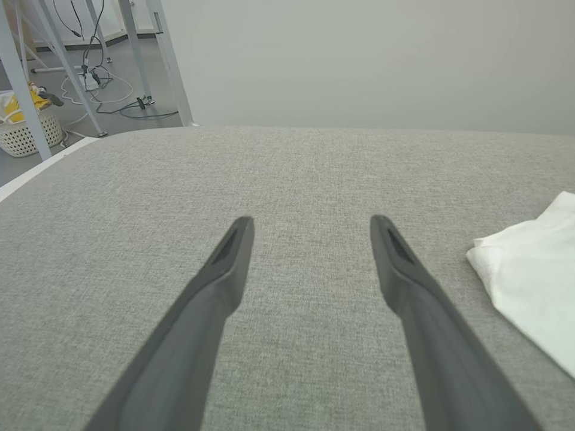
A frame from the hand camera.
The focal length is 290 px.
The sleeve near column 570, row 281 is at a depth of six inches.
The scene depth at the surface at column 198, row 319 is three inches.
In camera coordinates, the surface at column 262, row 131 has a depth of fourteen inches.
